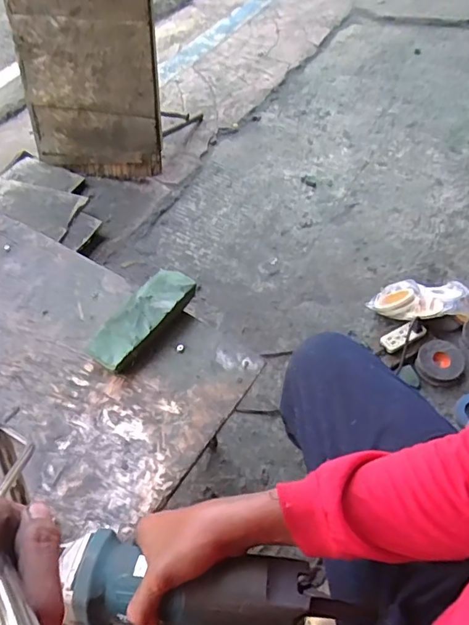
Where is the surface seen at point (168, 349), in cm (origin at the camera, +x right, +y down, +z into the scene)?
(-9.4, 5.3, 69.1)

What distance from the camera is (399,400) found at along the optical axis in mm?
547

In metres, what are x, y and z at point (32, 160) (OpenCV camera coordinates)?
(-0.657, -0.495, 1.572)

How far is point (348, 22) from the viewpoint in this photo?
2055 mm

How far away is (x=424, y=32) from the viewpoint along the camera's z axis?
200.7 centimetres

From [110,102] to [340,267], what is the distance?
808mm

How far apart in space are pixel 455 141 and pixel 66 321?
57.06 inches

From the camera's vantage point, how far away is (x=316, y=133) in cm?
165.8

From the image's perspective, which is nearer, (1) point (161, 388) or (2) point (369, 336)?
(1) point (161, 388)

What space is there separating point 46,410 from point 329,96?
157.9 centimetres

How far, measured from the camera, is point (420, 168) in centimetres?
154.6

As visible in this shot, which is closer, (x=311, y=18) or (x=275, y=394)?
(x=275, y=394)

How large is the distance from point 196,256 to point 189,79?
2.896ft

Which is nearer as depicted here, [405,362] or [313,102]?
[405,362]

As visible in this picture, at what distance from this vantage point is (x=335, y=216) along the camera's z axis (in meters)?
1.43

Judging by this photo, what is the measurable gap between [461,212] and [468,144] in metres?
0.32

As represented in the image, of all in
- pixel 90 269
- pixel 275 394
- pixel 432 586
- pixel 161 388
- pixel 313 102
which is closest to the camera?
pixel 432 586

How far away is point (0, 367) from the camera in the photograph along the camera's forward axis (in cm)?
68.9

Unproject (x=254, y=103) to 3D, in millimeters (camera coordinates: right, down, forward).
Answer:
(72, -753, 1742)

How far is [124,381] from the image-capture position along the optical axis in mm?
668

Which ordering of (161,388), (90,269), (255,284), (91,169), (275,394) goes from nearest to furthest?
1. (161,388)
2. (90,269)
3. (275,394)
4. (255,284)
5. (91,169)

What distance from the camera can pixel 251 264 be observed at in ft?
4.38

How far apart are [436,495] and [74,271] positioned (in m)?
0.61
